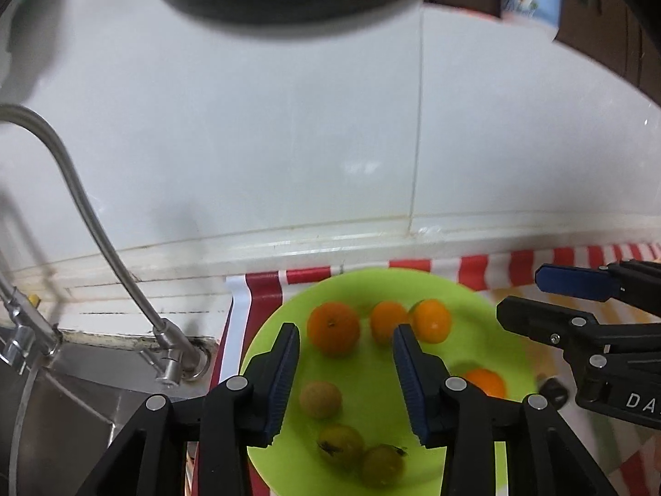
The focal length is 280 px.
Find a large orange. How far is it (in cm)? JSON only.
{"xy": [332, 327], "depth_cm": 19.8}
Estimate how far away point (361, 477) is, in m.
0.131
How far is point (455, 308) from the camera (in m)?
0.227
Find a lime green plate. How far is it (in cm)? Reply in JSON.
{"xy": [327, 495], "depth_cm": 12.4}
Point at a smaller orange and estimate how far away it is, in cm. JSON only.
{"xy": [429, 315], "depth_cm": 20.3}
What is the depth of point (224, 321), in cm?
24.7
